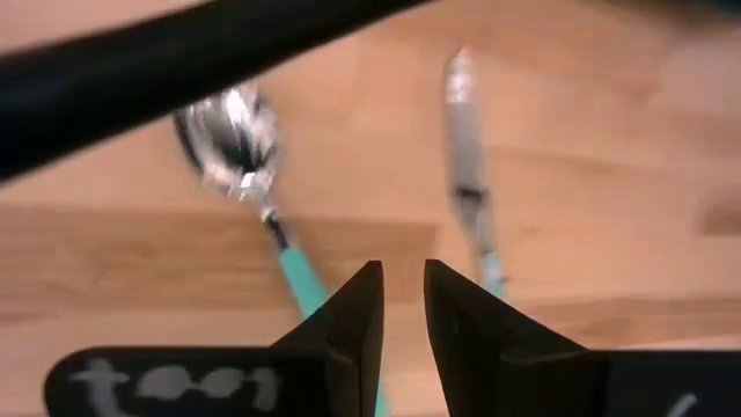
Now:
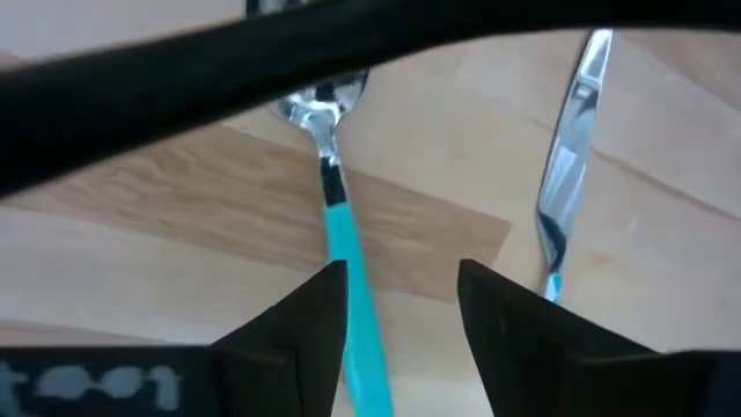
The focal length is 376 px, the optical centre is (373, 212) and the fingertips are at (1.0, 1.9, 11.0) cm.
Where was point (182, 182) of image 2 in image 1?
[161, 264]
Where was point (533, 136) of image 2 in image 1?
[428, 153]
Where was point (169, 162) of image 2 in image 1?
[147, 251]
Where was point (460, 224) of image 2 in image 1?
[393, 236]
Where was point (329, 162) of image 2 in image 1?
[273, 217]
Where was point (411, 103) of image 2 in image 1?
[323, 155]
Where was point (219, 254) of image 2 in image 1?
[205, 311]
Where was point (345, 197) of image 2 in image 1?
[290, 241]
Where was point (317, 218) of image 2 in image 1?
[273, 262]
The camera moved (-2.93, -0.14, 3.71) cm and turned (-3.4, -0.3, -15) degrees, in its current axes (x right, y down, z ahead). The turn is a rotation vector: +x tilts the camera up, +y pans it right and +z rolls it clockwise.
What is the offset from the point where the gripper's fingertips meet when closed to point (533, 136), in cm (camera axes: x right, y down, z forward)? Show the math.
Same point in image 1: (428, 153)
Lens distortion: small
Without the rotation = (428, 153) rotated by (3.4, 0.3, 15) degrees = (447, 147)
Disparity in x = 447 - 533 = -86 px
Pixels from centre = 447 - 373 = 74 px
Depth = (focal length × move right - pixels from centre × move ahead) / disparity = (376 × (-2.93) - 74 × 3.71) / (-86) = (-1101.68 - 274.54) / (-86) = -1376.22 / (-86) = 16.0 cm
Right of the camera = (x - centre x) × depth / focal length = (533 - 373) × 16.0 / 376 = 6.8 cm
Down from the camera = (y - centre y) × depth / focal length = (136 - 212) × 16.0 / 376 = -3.2 cm
Offset = (right, down, depth) - fingertips = (6.8, -3.2, 16.0) - (1.0, 1.9, 11.0) = (5.8, -5.1, 5.0) cm
Between the fingers? no
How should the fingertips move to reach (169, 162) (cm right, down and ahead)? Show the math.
Same point in image 1: (147, 251)
Lens distortion: small
Without the rotation = (147, 251) rotated by (3.4, 0.3, 15) degrees = (150, 169)
Disparity in x = 150 - 169 = -19 px
Pixels from centre = 150 - 373 = -223 px
Depth = (focal length × move right - pixels from centre × move ahead) / disparity = (376 × (-2.93) - (-223) × 3.71) / (-19) = (-1101.68 - (-827.33)) / (-19) = -274.35 / (-19) = 14.4 cm
Right of the camera = (x - centre x) × depth / focal length = (169 - 373) × 14.4 / 376 = -7.8 cm
Down from the camera = (y - centre y) × depth / focal length = (162 - 212) × 14.4 / 376 = -1.9 cm
Offset = (right, down, depth) - fingertips = (-7.8, -1.9, 14.4) - (1.0, 1.9, 11.0) = (-8.8, -3.8, 3.4) cm
Between the fingers? no
